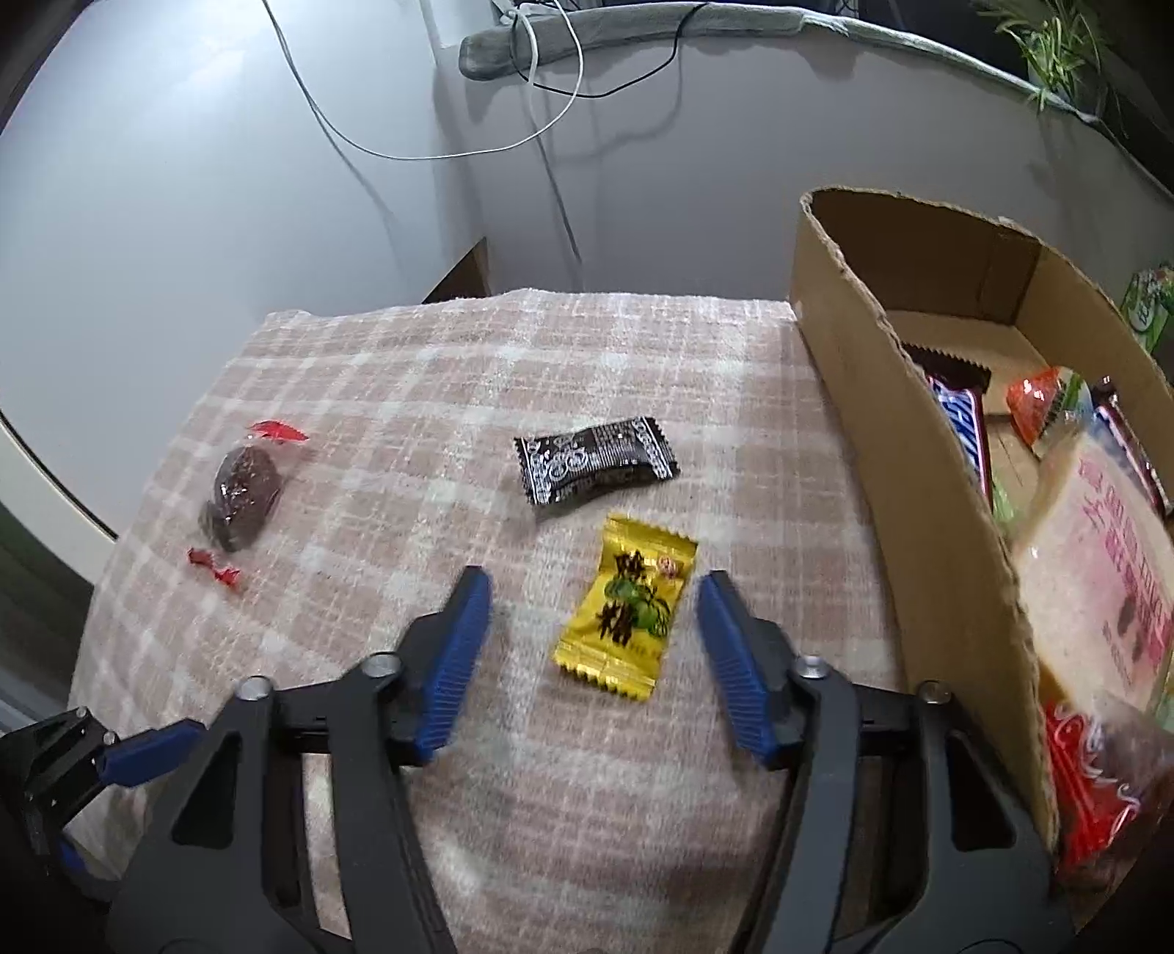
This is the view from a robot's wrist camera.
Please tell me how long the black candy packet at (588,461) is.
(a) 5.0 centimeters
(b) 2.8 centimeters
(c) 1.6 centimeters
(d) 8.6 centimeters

a

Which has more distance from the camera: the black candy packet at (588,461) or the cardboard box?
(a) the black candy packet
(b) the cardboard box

b

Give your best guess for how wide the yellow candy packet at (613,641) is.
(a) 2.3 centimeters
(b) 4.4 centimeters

a

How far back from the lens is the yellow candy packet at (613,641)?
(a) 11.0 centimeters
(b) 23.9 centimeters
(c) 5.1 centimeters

a

